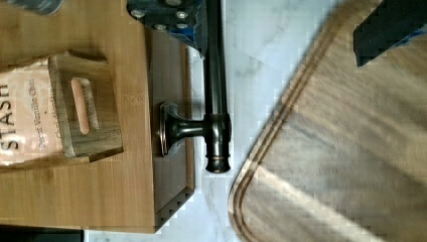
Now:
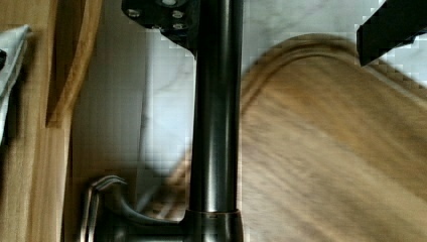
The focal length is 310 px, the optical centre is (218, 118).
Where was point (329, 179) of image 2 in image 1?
[384, 87]
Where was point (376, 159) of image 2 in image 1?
[417, 71]
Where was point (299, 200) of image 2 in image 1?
[364, 102]
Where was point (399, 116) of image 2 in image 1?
out of view
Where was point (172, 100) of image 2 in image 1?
[275, 48]
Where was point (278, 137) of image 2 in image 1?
[348, 64]
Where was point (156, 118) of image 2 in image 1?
[266, 61]
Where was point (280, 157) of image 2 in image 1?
[350, 77]
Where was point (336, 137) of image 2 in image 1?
[389, 59]
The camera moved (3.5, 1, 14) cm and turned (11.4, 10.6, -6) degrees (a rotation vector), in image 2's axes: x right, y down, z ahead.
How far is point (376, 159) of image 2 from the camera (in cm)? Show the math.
In image 1: (417, 71)
Lens distortion: small
Without the rotation = (417, 71) rotated by (-11.4, -10.6, 6) degrees = (344, 151)
Shift in x = 344 - 376 = -32 px
Pixels from centre = 344 - 218 = 126 px
Depth = (focal length * move right - pixels from centre * move ahead) / shift = (310 * 3.5 - 126 * 14) / (-32) = (1085 - 1764) / (-32) = -679 / (-32) = 21.2 cm
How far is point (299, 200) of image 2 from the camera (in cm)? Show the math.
In image 1: (364, 102)
Lens distortion: small
Without the rotation = (364, 102) rotated by (-11.4, -10.6, 6) degrees = (298, 175)
Shift in y = 175 - 200 = -25 px
Pixels from centre = 175 - 118 = 57 px
Depth = (focal length * move down - pixels from centre * move ahead) / shift = (310 * 1 - 57 * 14) / (-25) = (310 - 798) / (-25) = -488 / (-25) = 19.5 cm
